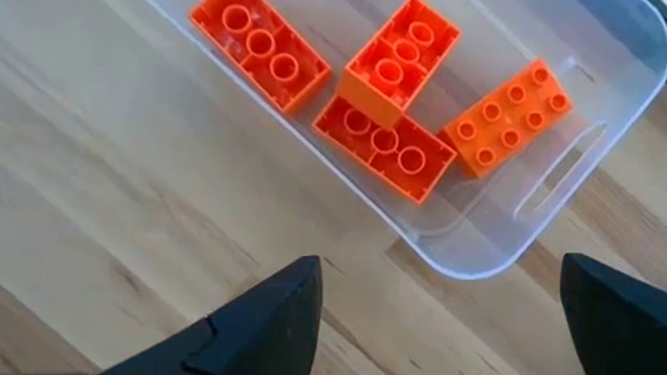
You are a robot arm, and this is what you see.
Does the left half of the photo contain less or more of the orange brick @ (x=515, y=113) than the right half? Less.
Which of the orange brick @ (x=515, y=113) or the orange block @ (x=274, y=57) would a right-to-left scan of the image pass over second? The orange block.
